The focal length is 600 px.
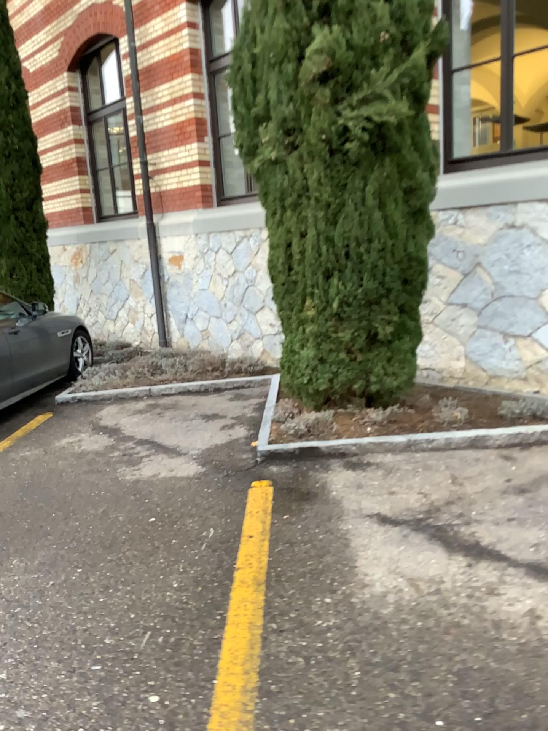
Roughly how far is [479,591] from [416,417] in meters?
1.95

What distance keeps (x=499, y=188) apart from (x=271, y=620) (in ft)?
12.2

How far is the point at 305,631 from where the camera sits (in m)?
2.24

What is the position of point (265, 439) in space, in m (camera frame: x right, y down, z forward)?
(-0.05, 0.57, 4.15)

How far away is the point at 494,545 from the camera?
270 cm

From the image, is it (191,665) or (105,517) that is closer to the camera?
(191,665)

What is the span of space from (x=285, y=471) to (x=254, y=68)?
2622mm

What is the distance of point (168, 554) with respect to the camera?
115 inches

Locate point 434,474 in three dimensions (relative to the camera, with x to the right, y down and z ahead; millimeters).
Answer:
(950, 687, 3559)

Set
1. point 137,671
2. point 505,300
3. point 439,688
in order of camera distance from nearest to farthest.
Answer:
point 439,688 → point 137,671 → point 505,300

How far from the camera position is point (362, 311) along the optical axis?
407 centimetres

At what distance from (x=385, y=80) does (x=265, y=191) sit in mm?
1027

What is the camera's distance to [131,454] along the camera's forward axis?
4.39 metres

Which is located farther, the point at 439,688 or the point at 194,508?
the point at 194,508

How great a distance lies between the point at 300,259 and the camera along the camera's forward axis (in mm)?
4086

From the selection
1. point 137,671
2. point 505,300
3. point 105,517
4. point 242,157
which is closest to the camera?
point 137,671

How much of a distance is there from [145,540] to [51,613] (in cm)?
65

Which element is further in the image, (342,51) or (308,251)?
(308,251)

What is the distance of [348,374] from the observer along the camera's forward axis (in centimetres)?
421

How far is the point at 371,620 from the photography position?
2271 millimetres

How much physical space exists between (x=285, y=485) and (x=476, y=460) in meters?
1.18

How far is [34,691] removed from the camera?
6.77 feet

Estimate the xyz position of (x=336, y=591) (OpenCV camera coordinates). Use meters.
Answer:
(0.26, 0.96, 2.48)
